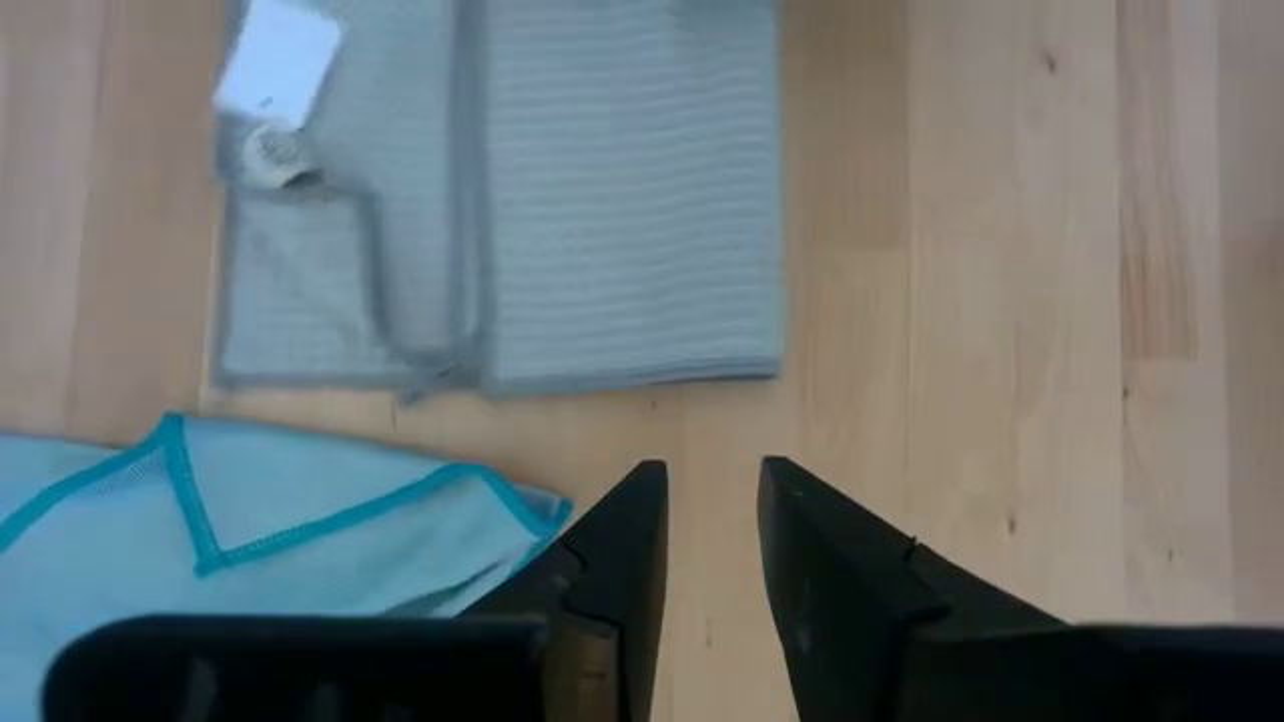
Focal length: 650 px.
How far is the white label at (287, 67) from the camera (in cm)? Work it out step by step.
Actual span ≈ 3.6 cm
Endpoints: (235, 48), (321, 80)
Span in pixels = √((321 - 235)² + (80 - 48)²) = 92 px
Depth = focal length · actual span / span in pixels = 650 · 3.6 / 92 = 25.4 cm
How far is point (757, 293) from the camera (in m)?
0.260
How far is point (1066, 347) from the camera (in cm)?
26.9
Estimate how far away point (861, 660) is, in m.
0.061
